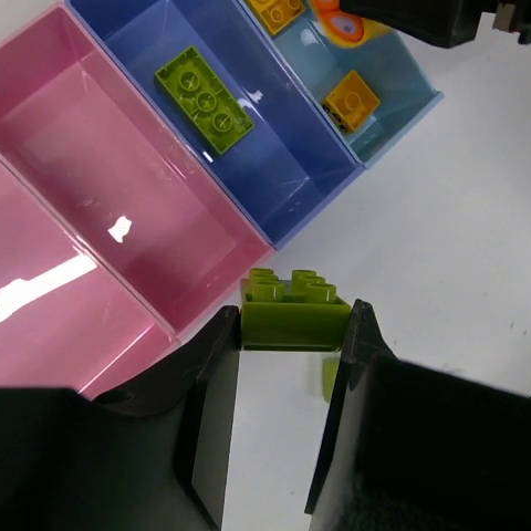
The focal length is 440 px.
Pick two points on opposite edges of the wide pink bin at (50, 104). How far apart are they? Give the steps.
True size ≈ 16.5 cm
Opposite edges: (0, 48), (222, 295)
Size in the image = sqrt((222 - 0)^2 + (295 - 48)^2) = 332 px
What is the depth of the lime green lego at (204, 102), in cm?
27.1
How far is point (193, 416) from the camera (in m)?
0.08
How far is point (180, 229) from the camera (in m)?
0.30
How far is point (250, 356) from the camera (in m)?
0.33
